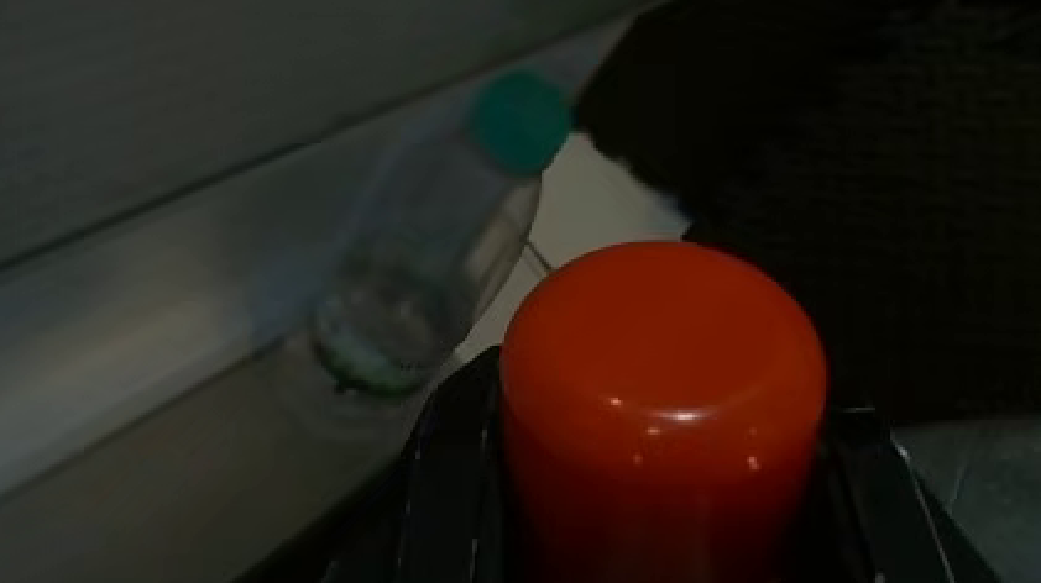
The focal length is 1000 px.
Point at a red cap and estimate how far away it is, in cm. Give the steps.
Pixel: (666, 374)
Edges: (508, 463), (809, 463)
Apparent span = 809 - 508 = 301 px
Physical span: about 2.4 cm
Distance from the camera = focal length * physical span / apparent span = 1000 * 2.4 / 301 = 8.0 cm
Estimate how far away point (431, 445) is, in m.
0.080
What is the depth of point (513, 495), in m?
0.081
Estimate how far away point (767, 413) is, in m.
0.074
